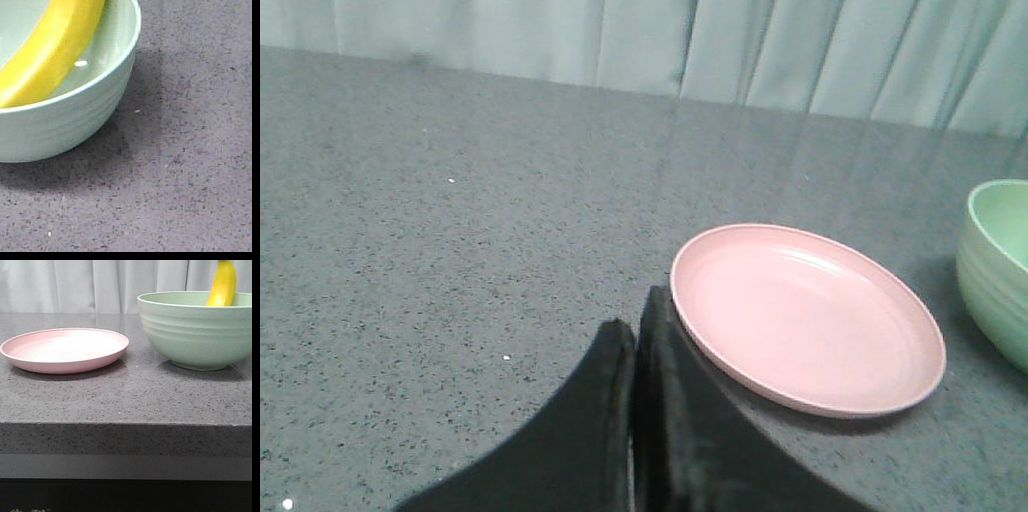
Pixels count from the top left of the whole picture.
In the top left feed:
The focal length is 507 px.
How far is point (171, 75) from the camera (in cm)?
48.4
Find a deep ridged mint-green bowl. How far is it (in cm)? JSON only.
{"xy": [51, 118], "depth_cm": 32.9}
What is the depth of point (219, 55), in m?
0.501
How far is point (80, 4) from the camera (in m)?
0.398
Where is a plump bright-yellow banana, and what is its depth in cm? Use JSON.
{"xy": [40, 42], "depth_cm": 40.5}
